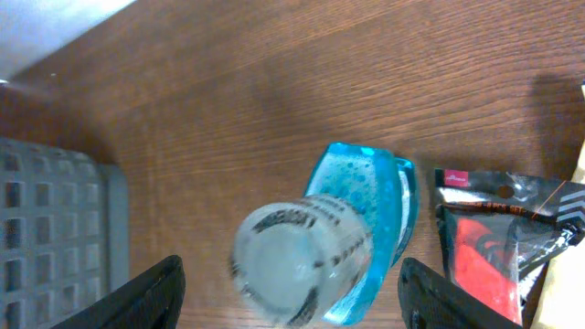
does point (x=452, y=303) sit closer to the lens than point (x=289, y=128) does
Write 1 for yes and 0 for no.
1
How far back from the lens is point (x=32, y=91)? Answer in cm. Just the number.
53.5
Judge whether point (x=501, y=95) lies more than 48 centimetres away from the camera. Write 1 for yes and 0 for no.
0
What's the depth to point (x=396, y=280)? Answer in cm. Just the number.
22.5
